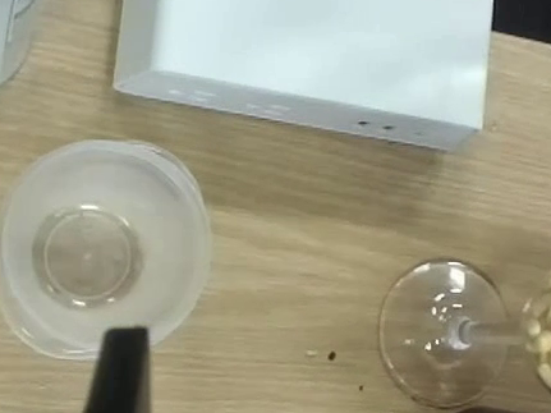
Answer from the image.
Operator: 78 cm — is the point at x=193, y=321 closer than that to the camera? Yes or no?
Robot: yes
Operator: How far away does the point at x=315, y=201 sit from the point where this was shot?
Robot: 50.5 cm
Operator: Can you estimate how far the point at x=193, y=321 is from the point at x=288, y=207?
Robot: 8.0 cm
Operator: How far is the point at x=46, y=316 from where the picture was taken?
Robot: 44.1 cm
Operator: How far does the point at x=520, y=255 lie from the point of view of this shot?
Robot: 54.4 cm
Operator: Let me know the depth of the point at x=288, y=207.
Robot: 49.9 cm
